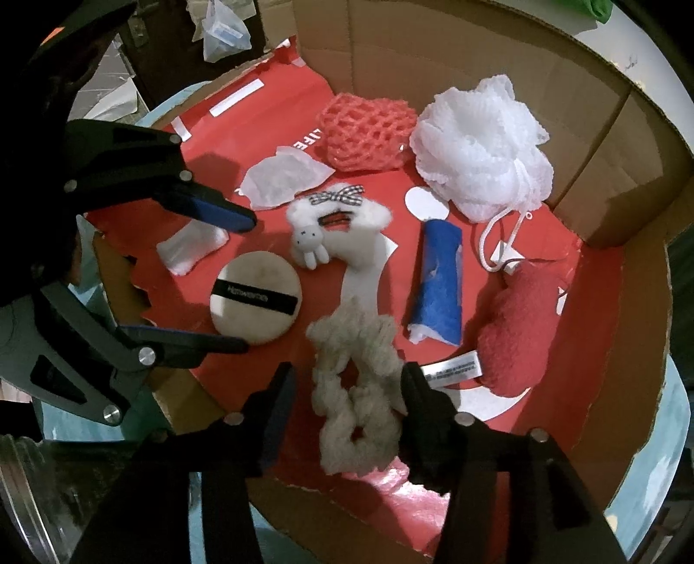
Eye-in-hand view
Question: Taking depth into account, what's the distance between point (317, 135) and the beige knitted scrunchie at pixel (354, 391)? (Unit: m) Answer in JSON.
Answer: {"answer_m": 0.206}

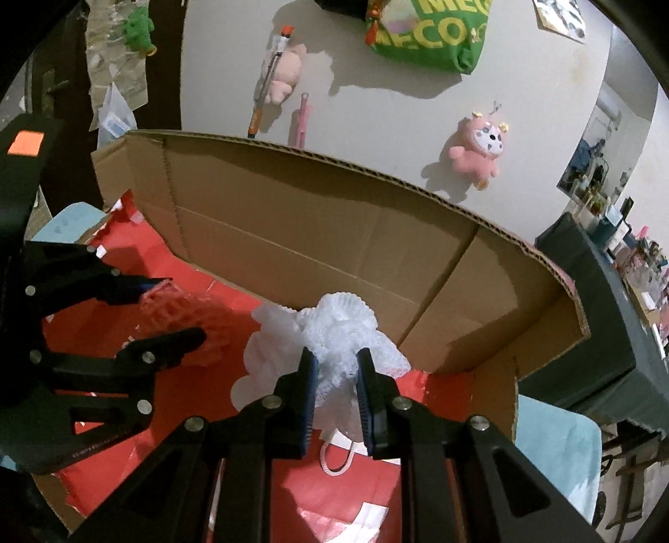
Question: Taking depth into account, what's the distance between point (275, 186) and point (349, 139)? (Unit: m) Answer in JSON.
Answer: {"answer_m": 0.871}

